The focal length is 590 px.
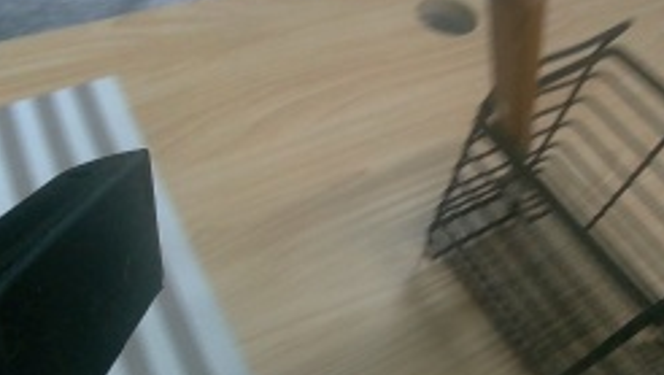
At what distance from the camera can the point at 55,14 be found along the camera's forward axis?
4.292ft

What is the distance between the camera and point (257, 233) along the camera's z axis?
1.063 ft

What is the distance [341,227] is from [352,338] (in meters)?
0.064

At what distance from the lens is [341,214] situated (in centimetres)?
33.7

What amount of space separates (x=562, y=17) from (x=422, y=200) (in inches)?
9.49

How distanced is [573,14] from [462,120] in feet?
0.578

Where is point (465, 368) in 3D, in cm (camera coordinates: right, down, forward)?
(6.7, 8.9, 29.0)

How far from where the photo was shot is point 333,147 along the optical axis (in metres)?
0.365

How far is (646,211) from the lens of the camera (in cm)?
35.5

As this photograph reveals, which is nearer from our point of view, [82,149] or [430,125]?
[82,149]

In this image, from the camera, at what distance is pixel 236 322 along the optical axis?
294 mm

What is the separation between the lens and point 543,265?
324 millimetres

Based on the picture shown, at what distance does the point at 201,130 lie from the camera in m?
0.362

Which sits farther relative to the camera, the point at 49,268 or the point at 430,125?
the point at 430,125

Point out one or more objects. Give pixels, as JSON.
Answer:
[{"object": "wire basket", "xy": [597, 238]}]

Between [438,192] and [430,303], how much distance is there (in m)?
0.073

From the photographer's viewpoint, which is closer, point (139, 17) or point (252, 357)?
point (252, 357)

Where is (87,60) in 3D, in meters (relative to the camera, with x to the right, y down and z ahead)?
(-0.158, -0.083, 0.388)
